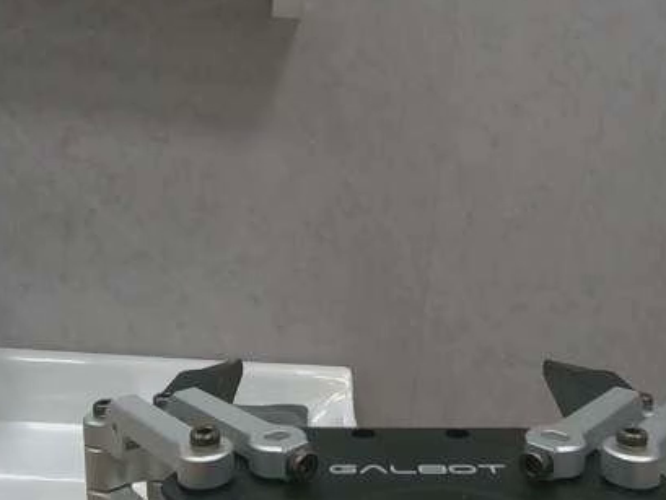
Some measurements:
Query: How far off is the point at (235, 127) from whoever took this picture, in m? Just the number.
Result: 0.645
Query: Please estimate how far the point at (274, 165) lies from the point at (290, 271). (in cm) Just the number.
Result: 11.4
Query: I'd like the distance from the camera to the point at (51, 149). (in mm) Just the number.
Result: 630
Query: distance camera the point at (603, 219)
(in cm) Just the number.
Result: 70.4
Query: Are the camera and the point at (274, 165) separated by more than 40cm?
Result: Yep.
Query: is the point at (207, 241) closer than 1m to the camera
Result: Yep.
